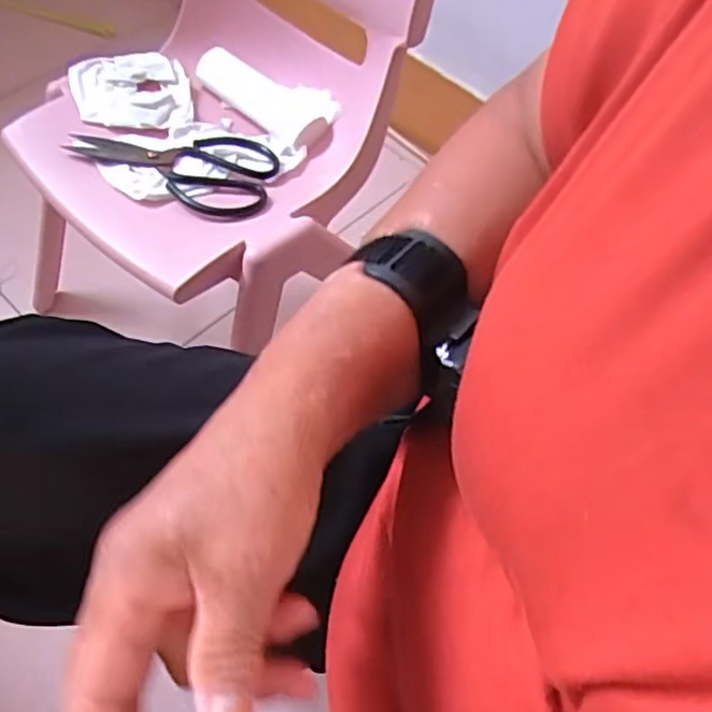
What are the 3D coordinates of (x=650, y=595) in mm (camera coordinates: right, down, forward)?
(76, 63, 179)

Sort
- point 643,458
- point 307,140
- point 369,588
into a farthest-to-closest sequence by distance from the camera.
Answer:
point 307,140
point 369,588
point 643,458

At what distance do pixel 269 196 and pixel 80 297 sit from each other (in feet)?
1.327

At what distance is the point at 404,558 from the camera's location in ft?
1.018

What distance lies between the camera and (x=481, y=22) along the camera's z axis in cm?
93.2

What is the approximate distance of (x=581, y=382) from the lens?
0.651 ft

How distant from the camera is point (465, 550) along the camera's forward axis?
26.7 cm

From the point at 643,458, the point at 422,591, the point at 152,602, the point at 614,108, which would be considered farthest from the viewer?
the point at 422,591

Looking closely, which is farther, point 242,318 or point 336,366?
point 242,318

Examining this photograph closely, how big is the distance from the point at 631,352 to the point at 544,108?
154 mm

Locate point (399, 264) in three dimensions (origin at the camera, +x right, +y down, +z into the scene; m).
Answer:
(0.018, -0.038, 0.289)

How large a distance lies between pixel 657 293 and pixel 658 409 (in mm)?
30

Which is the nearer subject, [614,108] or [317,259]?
[614,108]

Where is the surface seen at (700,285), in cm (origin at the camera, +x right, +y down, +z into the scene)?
(8.4, -1.7, 17.6)

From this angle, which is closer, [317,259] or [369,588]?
[369,588]

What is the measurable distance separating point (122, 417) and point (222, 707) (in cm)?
15.9

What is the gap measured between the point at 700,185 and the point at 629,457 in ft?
0.234

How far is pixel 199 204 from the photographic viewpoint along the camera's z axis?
622mm

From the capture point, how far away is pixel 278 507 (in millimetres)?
219

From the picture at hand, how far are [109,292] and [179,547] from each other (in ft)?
2.446

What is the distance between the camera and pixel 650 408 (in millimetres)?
183

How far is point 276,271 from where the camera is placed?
0.605 metres

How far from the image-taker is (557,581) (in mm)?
204
